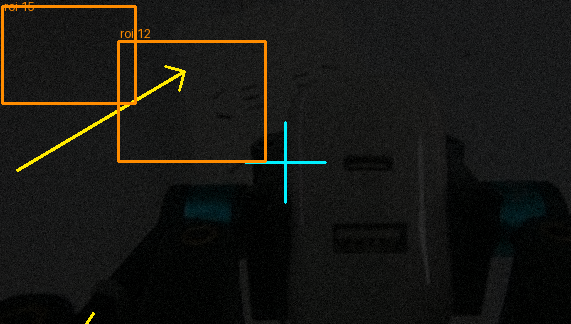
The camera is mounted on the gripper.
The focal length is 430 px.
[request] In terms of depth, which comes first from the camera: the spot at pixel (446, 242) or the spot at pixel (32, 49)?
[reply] The spot at pixel (446, 242)
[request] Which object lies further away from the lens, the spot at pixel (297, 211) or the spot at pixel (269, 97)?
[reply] The spot at pixel (269, 97)
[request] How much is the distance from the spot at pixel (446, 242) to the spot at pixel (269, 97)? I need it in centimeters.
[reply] ~12.6cm
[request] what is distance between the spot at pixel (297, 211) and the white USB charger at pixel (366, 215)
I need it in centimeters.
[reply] ~1.5cm
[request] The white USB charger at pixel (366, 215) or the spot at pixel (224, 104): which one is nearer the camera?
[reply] The white USB charger at pixel (366, 215)
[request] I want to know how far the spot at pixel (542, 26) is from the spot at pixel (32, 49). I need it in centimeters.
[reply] ~31.1cm
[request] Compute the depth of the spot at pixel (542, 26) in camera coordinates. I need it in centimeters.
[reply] ~25.3cm
